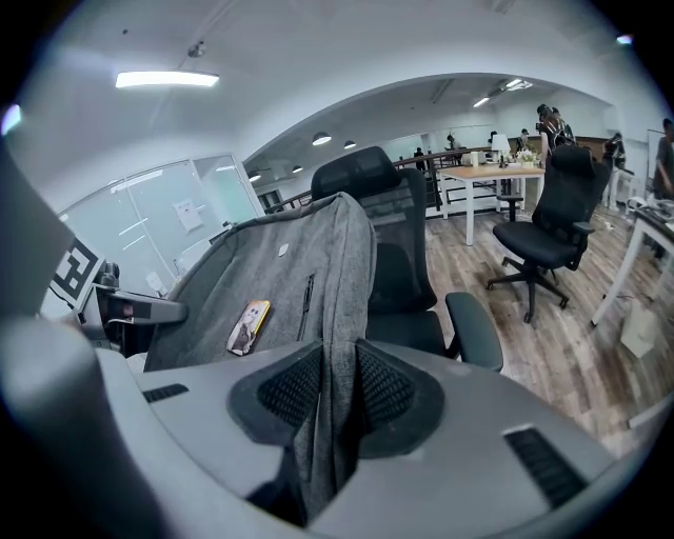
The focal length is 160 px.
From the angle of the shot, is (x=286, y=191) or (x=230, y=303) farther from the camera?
(x=286, y=191)

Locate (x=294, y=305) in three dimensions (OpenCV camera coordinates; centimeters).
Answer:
(-4.3, 3.9, 15.2)

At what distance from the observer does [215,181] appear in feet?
8.18

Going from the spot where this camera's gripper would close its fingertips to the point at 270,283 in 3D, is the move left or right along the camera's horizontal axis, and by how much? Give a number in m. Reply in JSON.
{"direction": "left", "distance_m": 0.074}

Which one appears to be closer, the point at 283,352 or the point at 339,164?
the point at 283,352

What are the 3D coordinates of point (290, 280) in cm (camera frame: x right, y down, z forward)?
(-5.3, 1.6, 17.1)

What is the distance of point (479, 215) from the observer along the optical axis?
6.602 ft

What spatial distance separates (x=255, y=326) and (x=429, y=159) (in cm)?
300.0

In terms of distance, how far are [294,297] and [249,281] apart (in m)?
0.09

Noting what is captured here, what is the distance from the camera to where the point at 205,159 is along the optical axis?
219.1 cm

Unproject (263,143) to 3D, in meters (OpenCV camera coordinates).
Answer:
(-1.482, -2.457, 2.556)

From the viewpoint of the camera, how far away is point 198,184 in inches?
84.92

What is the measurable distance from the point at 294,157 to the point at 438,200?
577.3 centimetres

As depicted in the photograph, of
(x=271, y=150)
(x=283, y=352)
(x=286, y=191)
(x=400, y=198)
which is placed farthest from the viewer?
(x=286, y=191)

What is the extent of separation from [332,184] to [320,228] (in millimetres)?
502

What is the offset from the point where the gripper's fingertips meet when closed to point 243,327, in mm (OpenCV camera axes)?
(-94, 13, 44)

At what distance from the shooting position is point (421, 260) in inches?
22.75

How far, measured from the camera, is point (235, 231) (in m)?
0.26

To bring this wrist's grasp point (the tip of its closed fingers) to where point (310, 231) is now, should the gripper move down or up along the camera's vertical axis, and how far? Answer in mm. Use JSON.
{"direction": "up", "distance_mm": 100}

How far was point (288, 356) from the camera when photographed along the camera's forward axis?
0.08 m

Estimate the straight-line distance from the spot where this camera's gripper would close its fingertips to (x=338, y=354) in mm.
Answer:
13

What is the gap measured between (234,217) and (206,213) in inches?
25.16

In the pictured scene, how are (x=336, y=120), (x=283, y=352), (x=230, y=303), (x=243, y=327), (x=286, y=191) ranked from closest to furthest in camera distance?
1. (x=283, y=352)
2. (x=243, y=327)
3. (x=230, y=303)
4. (x=336, y=120)
5. (x=286, y=191)

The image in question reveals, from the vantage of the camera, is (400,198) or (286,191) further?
(286,191)

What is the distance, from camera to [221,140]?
2375 mm

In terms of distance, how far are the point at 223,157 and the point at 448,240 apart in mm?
4348

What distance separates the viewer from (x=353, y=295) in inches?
4.36
